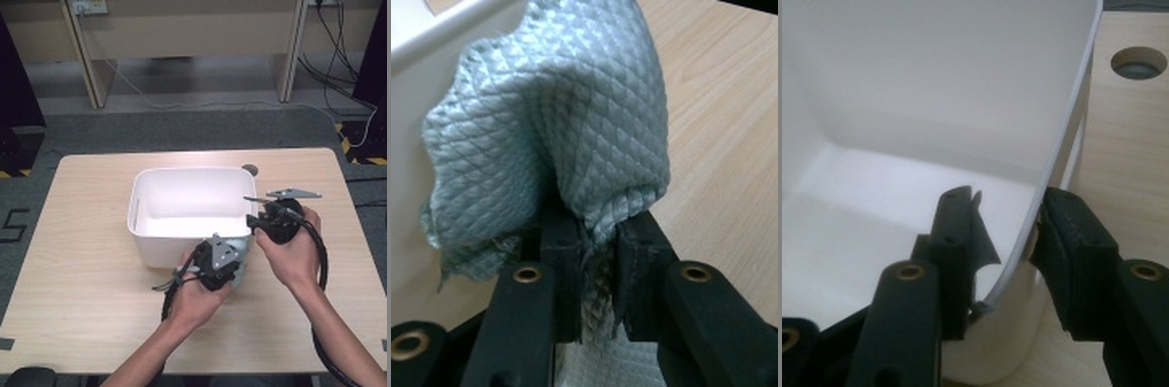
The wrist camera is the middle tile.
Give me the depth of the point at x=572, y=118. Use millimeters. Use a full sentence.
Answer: The depth of the point at x=572, y=118 is 80 mm.
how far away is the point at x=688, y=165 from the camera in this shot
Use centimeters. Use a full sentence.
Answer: In this image, the depth of the point at x=688, y=165 is roughly 23.1 cm.
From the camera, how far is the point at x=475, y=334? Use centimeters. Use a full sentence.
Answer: Along the camera's viewing axis, the point at x=475, y=334 is 6.6 cm out.
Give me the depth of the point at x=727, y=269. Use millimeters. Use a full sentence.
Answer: The distance between the lens and the point at x=727, y=269 is 187 mm.
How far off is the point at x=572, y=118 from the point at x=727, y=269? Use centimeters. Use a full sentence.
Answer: In the real scene, the point at x=727, y=269 and the point at x=572, y=118 are separated by 14.4 cm, point to point.
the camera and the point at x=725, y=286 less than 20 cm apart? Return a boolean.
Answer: true
